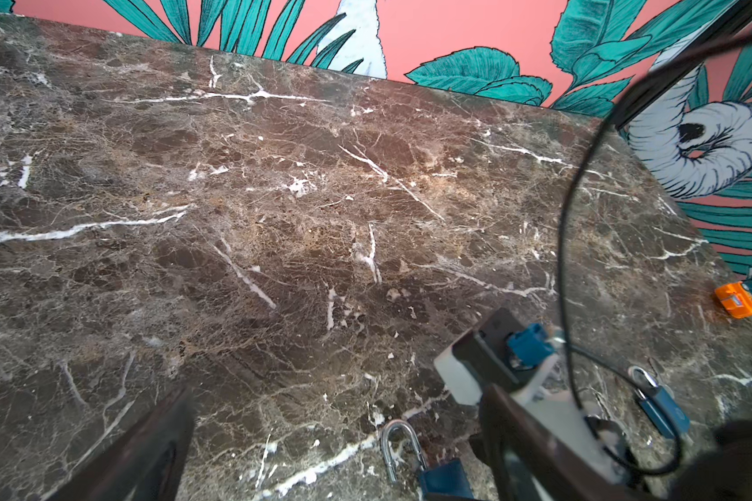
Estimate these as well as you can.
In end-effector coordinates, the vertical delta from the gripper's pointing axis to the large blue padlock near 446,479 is 7 in down.
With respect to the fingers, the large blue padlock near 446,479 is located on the right.
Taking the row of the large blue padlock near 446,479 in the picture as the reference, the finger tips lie above it.
